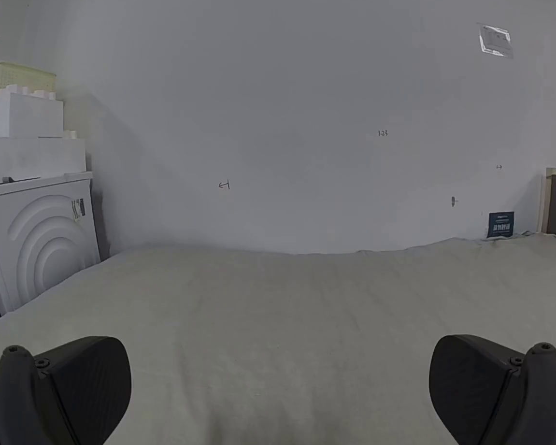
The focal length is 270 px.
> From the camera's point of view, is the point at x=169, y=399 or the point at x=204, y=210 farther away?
the point at x=204, y=210
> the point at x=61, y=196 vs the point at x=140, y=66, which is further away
the point at x=140, y=66
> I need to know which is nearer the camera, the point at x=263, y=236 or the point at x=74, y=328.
the point at x=74, y=328
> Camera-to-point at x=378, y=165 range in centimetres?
101.8 centimeters
